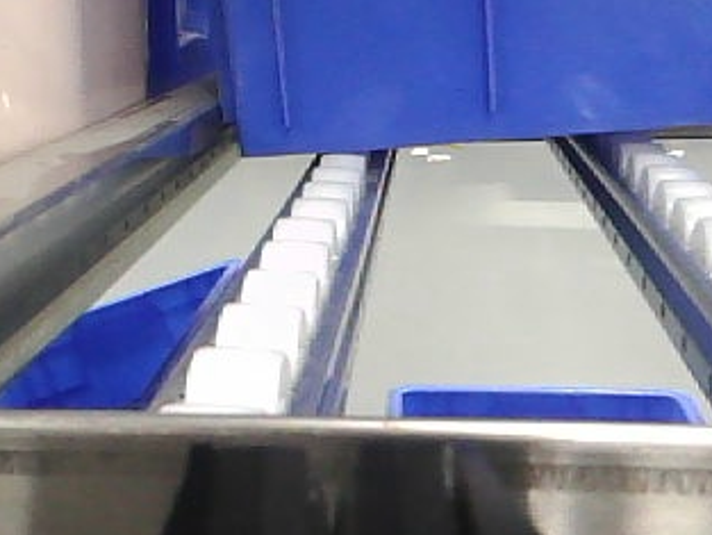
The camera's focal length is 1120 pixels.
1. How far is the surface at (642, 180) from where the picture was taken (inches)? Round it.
Approx. 19in.
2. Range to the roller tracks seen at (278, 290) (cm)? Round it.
Approx. 33cm.
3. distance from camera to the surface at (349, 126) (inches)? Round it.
Approx. 21in.
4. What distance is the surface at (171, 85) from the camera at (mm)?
Approx. 601mm.
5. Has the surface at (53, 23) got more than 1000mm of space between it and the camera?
No.
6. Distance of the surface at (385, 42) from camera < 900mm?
Yes.
